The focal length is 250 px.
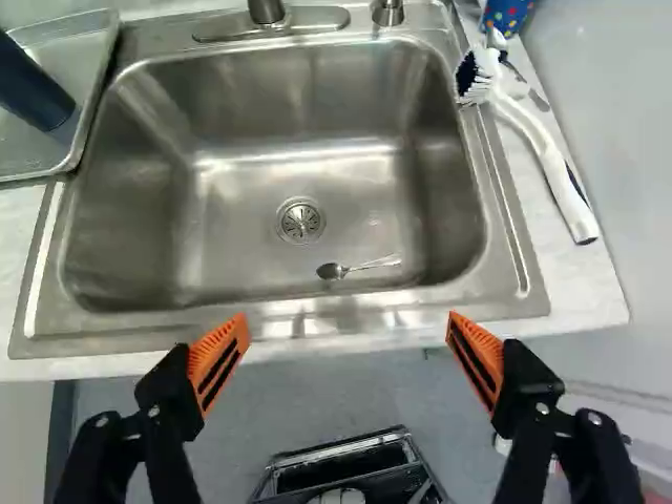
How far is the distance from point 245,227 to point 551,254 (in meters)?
0.52

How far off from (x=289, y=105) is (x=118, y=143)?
29.5cm

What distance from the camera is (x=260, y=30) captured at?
388mm

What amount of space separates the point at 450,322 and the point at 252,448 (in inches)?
45.72

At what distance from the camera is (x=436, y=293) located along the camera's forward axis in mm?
287

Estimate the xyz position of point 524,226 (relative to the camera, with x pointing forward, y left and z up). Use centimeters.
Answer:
(30.4, -21.9, 4.5)

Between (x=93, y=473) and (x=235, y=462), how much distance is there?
1.20 m

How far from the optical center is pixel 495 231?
1.000ft

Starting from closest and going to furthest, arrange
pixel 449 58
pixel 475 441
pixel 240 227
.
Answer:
pixel 449 58
pixel 240 227
pixel 475 441

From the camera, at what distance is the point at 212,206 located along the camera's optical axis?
54.1cm

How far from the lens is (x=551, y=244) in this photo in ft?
0.98

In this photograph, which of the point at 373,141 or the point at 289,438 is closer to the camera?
the point at 373,141

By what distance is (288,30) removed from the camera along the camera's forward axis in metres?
0.39

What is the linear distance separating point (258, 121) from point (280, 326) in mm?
437

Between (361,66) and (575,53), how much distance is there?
30.3 cm

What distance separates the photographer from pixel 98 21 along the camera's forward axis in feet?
1.30

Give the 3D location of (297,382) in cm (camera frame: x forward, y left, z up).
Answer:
(105.4, 20.0, -50.4)

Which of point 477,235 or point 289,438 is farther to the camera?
point 289,438

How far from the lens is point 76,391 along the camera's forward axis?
1.04 metres

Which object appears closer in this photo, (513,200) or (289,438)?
(513,200)

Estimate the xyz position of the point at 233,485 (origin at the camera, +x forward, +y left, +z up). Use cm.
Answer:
(95.9, 43.3, -86.4)

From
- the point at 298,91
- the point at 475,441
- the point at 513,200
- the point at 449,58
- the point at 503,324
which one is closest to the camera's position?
the point at 503,324

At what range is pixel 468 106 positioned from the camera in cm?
34.9
